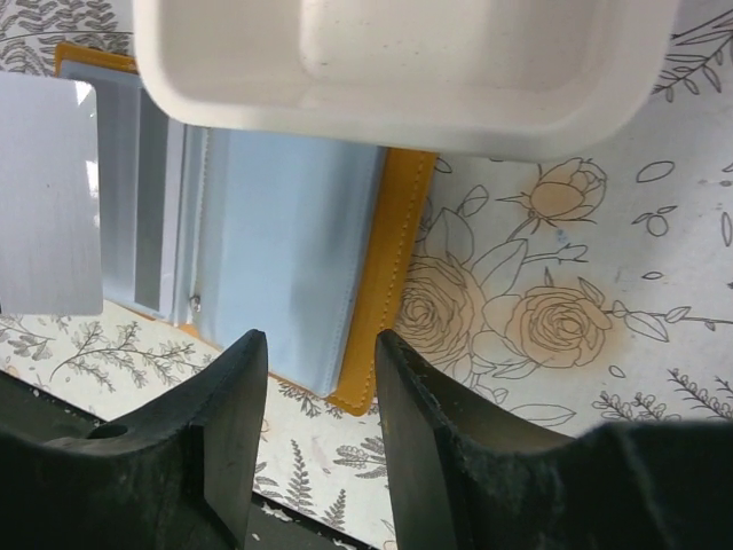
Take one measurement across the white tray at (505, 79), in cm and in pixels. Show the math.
Real size ~ 9.5 cm
Edges: (143, 79), (654, 79)
Apparent size = 654 - 143 = 511 px
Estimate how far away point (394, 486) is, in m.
0.110
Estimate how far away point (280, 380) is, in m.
0.199
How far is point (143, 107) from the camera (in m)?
0.178
